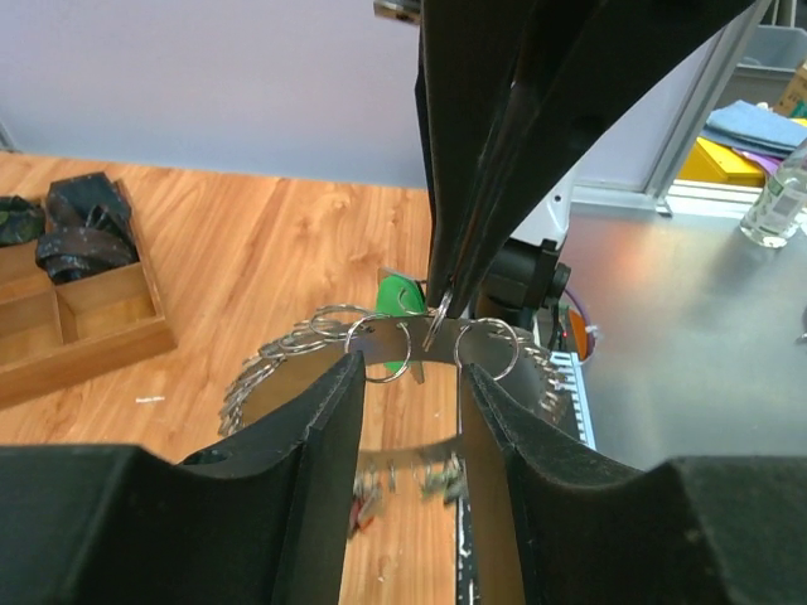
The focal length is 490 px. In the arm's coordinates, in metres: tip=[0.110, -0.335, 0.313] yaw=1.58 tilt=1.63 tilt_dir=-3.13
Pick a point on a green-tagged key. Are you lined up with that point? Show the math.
Green-tagged key: at (399, 299)
Spot straight below the gripper: (396, 603)
Gap right in the image ≈ -0.004 m
Gap up in the image ≈ 0.024 m
Image right, in the arm's axes = (cos(yaw), sin(yaw)) = (cos(1.58), sin(1.58)) = (-0.009, 1.000)
Image up, in the arm's axes = (-sin(yaw), cos(yaw)) = (-1.000, -0.009)
Move = gap right × image right + gap up × image up = -0.004 × (-0.009, 1.000) + 0.024 × (-1.000, -0.009) = (-0.024, -0.004) m
Goal = tip + move = (0.110, -0.335) + (-0.024, -0.004) = (0.086, -0.339) m
Distance to move = √((-0.024)² + (-0.004)²) = 0.024 m
Lined up (within 0.02 m)? 0.024 ≥ 0.02, so no
